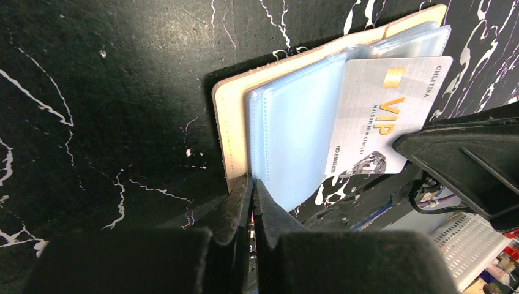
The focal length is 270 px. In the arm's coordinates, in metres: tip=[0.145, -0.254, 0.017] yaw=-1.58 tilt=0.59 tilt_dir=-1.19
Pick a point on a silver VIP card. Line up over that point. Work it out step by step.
Silver VIP card: pixel (379, 110)
Where the gripper would land: (246, 176)
Offset right in the picture: about 0.076 m
Offset up in the picture: about 0.031 m
Picture right, in the arm's axes = (cos(yaw), sin(yaw)) = (cos(-1.58), sin(-1.58)) = (-0.009, -1.000)
Picture up, in the arm's axes = (-sin(yaw), cos(yaw)) = (1.000, -0.009)
Move = offset right * picture right + offset up * picture up = 0.076 * (-0.009, -1.000) + 0.031 * (1.000, -0.009) = (0.030, -0.076) m
New position = tip + move = (0.145, -0.254) + (0.030, -0.076) = (0.175, -0.330) m
Length of the move = sqrt(0.030^2 + (-0.076)^2) = 0.082 m
Already lined up (within 0.02 m)? 0.082 >= 0.02, so no
